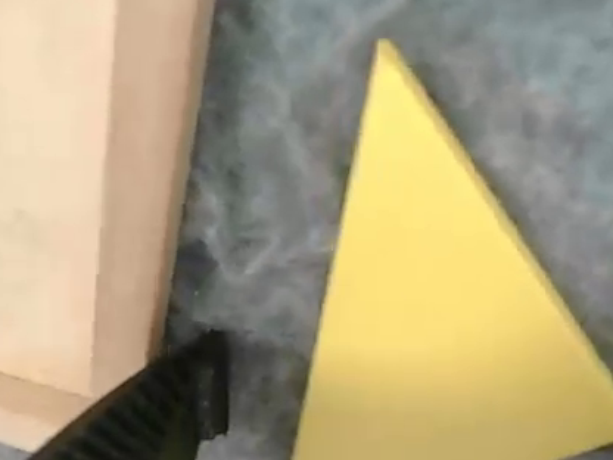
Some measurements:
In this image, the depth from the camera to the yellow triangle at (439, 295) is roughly 0.106 m.
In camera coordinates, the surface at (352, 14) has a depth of 0.090 m.
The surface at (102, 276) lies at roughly 0.112 m from the camera.
